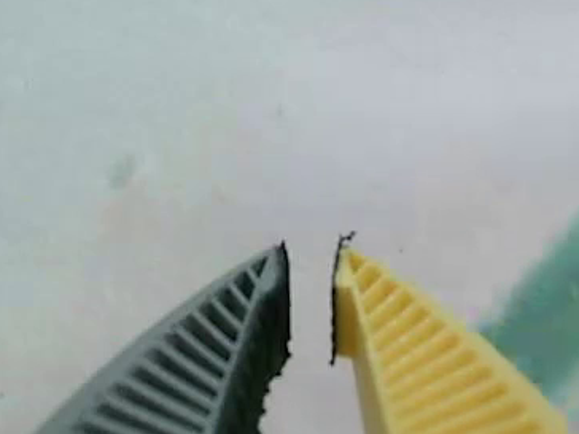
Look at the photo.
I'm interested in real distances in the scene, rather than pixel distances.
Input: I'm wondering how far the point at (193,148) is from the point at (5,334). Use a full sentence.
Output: The vector from the point at (5,334) to the point at (193,148) has a length of 10.9 centimetres.
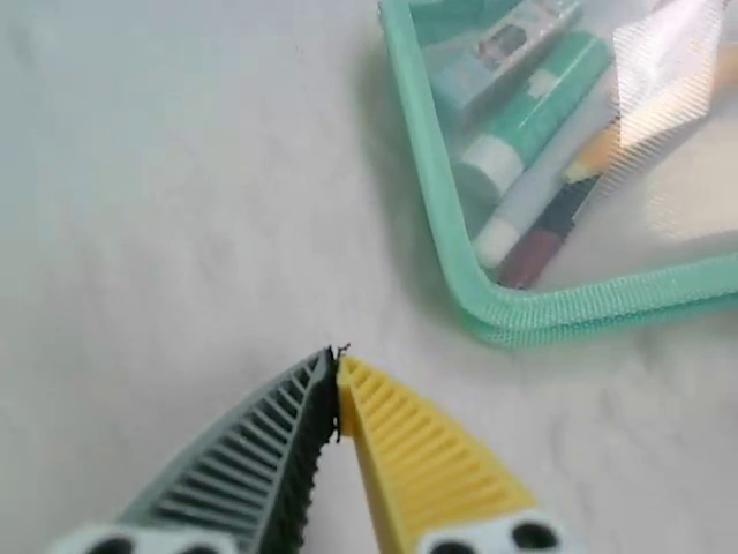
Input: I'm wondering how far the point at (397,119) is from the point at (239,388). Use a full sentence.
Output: The vector from the point at (239,388) to the point at (397,119) has a length of 10.9 centimetres.
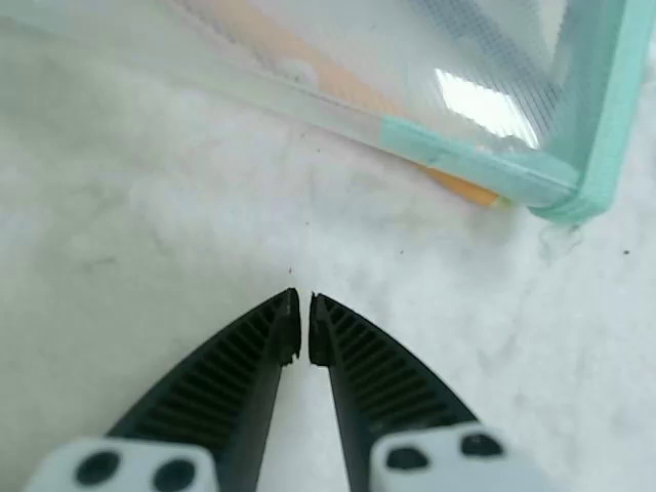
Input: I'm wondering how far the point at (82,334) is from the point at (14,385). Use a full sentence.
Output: The vector from the point at (14,385) to the point at (82,334) has a length of 2.4 centimetres.
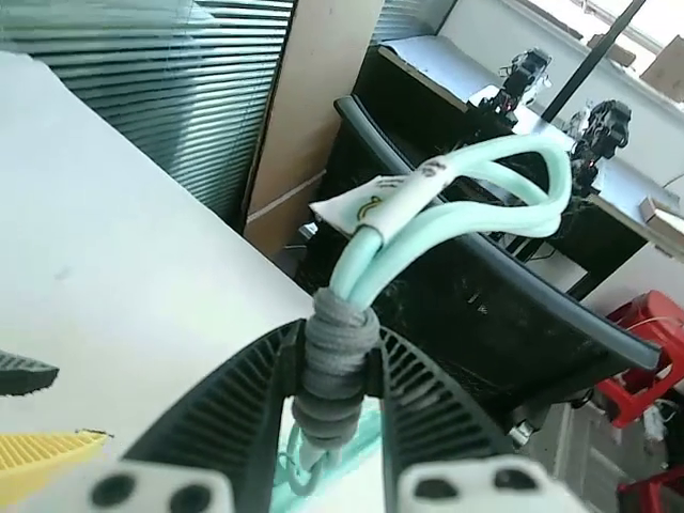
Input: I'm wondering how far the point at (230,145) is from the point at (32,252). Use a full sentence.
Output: The vector from the point at (32,252) to the point at (230,145) has a length of 81.7 centimetres.
